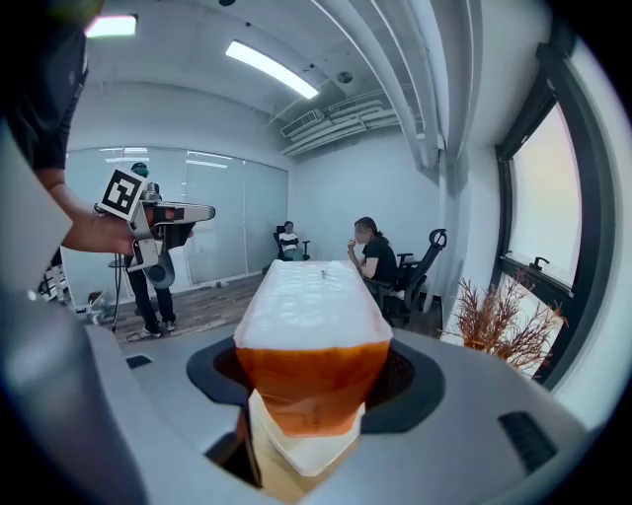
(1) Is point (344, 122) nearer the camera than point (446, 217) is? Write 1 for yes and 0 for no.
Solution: 0
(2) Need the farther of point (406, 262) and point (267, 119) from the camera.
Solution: Point (267, 119).
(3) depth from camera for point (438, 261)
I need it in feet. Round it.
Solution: 5 feet.
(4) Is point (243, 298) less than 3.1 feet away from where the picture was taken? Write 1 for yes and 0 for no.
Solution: 0
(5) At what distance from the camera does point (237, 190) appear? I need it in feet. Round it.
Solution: 8 feet.
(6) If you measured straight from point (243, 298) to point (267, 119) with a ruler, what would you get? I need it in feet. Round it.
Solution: 12 feet.
